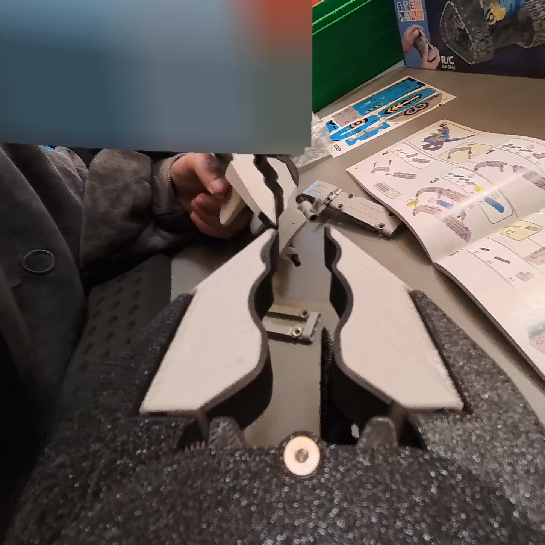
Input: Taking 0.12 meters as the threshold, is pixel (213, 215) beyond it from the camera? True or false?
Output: true
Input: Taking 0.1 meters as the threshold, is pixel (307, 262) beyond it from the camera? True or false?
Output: true
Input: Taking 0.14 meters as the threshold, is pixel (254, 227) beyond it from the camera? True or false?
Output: true
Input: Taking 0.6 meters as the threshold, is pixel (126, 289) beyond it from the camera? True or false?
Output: false
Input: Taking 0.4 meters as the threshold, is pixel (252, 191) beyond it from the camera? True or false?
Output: false
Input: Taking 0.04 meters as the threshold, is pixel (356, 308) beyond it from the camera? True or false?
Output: true
